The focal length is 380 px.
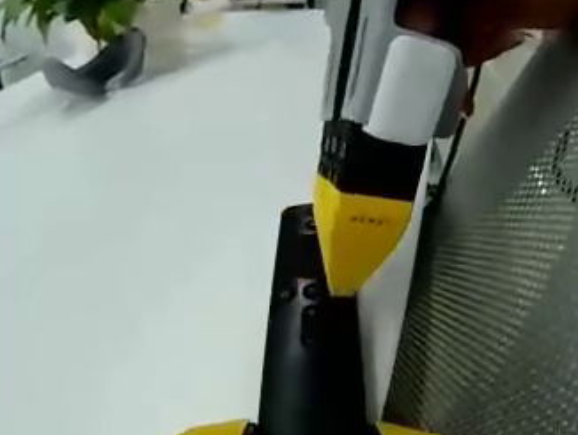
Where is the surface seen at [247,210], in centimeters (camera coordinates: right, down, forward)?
(-2.6, -0.4, 23.8)

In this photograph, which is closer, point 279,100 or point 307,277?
point 307,277

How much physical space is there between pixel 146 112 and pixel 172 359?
33.7cm

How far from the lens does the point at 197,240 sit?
0.217m

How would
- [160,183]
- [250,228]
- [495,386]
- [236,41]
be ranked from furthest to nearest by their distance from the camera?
[236,41], [160,183], [250,228], [495,386]

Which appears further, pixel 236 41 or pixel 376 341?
pixel 236 41

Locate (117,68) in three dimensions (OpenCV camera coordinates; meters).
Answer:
(-0.275, -0.237, 0.522)

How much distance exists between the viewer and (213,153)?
30.7 cm

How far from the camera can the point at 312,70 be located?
0.505m

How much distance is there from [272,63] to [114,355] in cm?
50.3

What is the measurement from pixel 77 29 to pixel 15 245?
19.28 inches

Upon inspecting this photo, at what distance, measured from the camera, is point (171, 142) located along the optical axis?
33.3 centimetres

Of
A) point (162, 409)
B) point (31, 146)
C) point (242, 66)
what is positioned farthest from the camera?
point (242, 66)

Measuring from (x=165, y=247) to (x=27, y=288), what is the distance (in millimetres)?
98

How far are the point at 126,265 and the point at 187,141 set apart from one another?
160 mm

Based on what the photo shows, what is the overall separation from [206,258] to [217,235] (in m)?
0.020

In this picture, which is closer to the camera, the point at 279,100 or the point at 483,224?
the point at 483,224

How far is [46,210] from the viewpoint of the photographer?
0.847ft

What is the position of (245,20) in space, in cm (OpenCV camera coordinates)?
(-14.5, -61.6, 105.9)

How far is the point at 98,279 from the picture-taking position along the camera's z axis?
0.641ft

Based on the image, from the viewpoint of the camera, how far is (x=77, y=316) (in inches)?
6.81

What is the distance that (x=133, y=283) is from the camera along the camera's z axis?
0.192 metres

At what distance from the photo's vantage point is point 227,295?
0.598ft
